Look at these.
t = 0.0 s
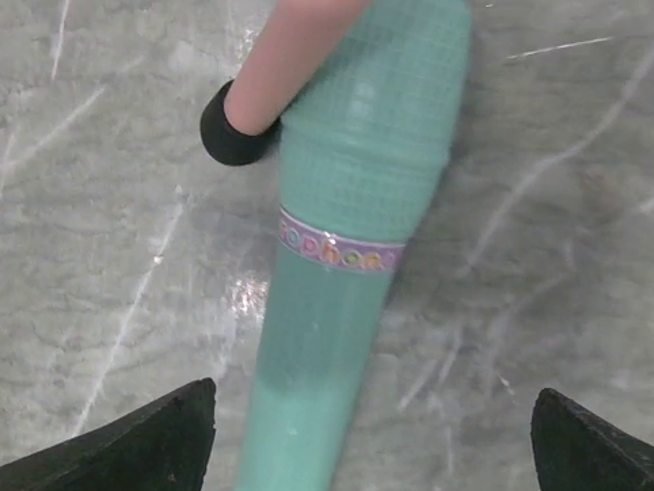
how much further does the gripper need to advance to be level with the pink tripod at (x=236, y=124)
5.4 cm
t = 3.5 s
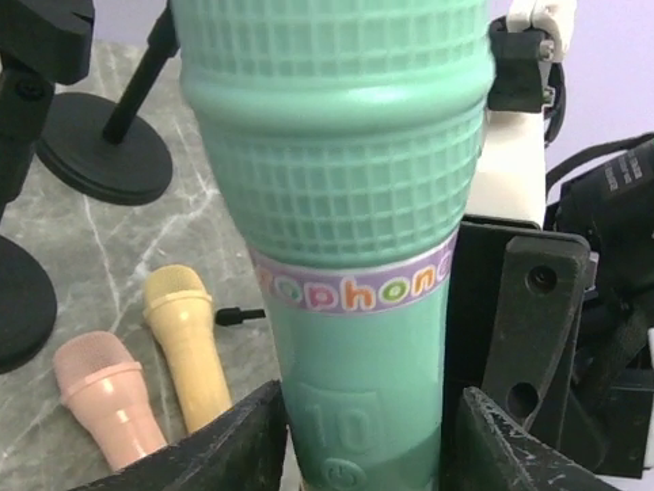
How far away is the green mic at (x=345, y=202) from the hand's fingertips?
7.6 cm
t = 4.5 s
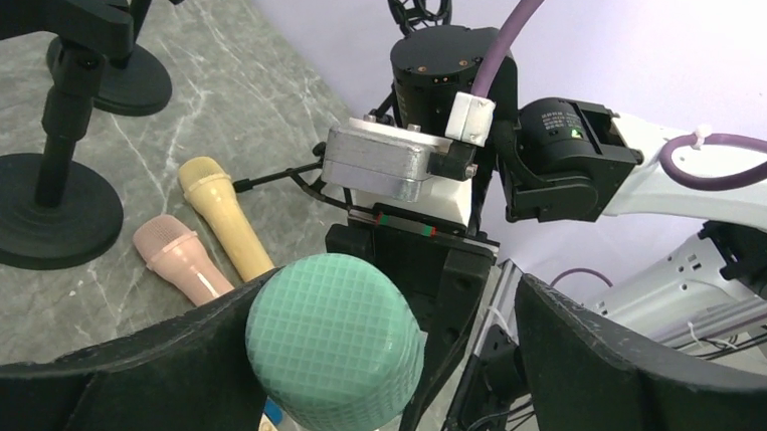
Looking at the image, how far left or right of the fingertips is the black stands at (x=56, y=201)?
29.5 cm to the left
